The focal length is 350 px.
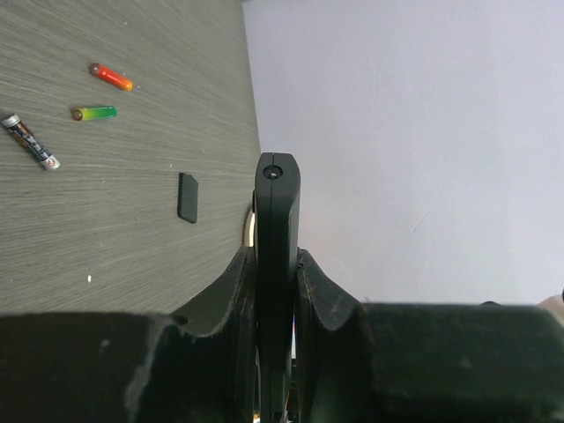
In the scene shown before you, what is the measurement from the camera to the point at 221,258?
1.672 feet

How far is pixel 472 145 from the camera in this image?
0.703 meters

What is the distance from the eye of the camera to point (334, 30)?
0.750 m

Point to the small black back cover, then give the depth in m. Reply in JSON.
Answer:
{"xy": [188, 196], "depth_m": 0.428}

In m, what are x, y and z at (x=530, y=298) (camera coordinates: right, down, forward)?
(0.503, 0.173, 0.696)

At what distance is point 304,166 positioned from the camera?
30.78 inches

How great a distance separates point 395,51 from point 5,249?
2.460 ft

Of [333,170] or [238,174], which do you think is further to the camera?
[333,170]

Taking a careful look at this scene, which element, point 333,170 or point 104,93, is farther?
point 333,170

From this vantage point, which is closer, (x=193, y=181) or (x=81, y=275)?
(x=81, y=275)

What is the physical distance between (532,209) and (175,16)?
729mm

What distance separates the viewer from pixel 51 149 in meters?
0.251

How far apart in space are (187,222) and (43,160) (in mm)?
202

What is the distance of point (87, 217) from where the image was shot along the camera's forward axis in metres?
0.277

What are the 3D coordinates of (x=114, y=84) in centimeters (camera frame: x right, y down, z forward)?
(-15.7, -12.0, 31.9)

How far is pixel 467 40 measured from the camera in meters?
0.691

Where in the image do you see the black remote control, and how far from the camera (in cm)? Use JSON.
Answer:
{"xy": [277, 211], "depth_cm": 9.5}

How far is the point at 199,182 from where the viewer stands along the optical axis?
47.0 centimetres

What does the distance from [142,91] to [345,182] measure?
496mm
